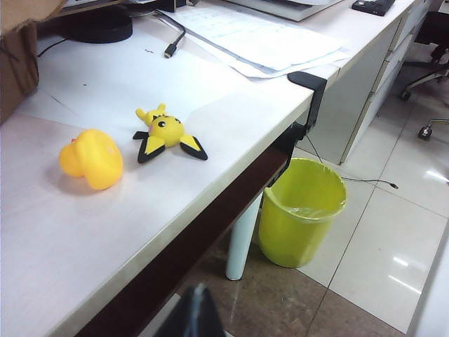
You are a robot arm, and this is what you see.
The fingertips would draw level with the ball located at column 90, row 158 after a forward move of 0.147 metres.
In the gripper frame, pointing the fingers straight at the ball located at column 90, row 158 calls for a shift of 0.096 metres to the left and 0.029 metres down.
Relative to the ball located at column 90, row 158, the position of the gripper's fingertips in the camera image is lower.
